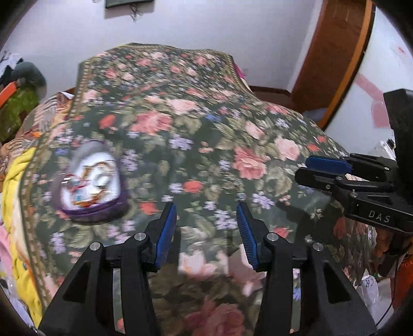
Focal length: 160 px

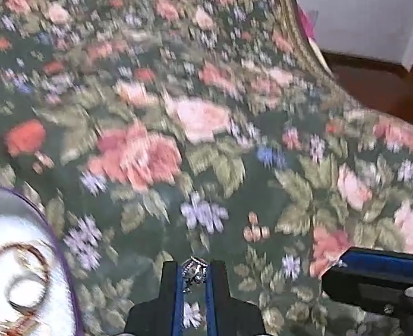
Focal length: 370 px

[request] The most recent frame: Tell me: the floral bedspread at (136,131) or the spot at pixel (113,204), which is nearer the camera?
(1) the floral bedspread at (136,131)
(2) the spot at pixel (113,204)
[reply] (2) the spot at pixel (113,204)
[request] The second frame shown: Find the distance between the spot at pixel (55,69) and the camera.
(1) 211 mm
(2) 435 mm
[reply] (2) 435 mm
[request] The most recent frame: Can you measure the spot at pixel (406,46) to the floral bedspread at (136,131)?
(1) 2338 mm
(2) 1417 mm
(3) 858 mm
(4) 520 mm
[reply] (1) 2338 mm
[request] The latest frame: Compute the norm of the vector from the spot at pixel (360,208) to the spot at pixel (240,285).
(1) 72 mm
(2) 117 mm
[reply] (2) 117 mm
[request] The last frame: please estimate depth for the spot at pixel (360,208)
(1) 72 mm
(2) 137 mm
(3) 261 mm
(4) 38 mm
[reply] (3) 261 mm
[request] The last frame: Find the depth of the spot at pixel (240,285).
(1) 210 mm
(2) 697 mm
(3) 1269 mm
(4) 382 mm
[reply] (1) 210 mm
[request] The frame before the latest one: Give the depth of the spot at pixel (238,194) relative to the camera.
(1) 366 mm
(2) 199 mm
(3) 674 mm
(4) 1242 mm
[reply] (2) 199 mm
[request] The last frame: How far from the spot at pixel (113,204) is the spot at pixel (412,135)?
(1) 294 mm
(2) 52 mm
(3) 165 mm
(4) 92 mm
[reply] (1) 294 mm
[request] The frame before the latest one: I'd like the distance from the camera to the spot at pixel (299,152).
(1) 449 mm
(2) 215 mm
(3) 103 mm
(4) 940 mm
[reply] (2) 215 mm
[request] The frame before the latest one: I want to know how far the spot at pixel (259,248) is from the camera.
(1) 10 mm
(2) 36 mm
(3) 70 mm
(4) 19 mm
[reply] (3) 70 mm
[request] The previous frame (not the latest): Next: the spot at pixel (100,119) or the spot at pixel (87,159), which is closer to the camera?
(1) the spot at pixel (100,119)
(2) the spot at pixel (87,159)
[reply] (2) the spot at pixel (87,159)
